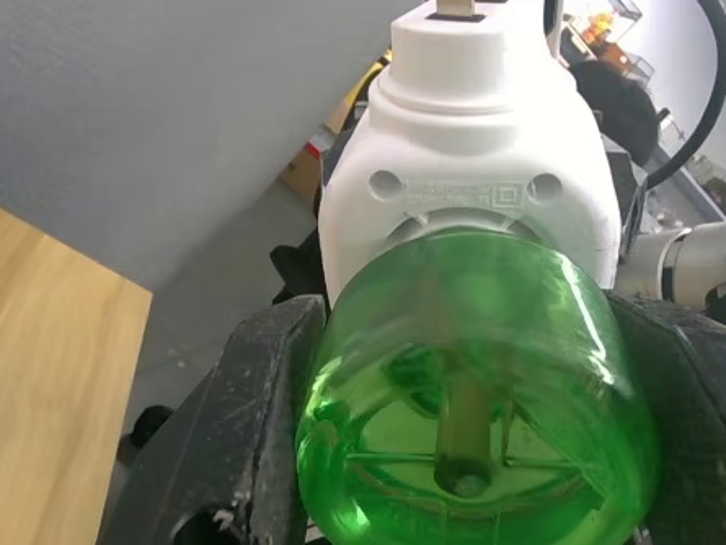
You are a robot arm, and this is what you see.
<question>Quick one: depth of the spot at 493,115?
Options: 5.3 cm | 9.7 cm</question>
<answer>9.7 cm</answer>
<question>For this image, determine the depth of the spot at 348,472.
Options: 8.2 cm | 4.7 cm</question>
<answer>8.2 cm</answer>
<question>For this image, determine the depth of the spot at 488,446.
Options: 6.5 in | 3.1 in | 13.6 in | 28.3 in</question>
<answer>3.1 in</answer>
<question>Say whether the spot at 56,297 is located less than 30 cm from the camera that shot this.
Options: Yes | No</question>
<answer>No</answer>
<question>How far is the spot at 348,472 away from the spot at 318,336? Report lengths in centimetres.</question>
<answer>2.0 cm</answer>
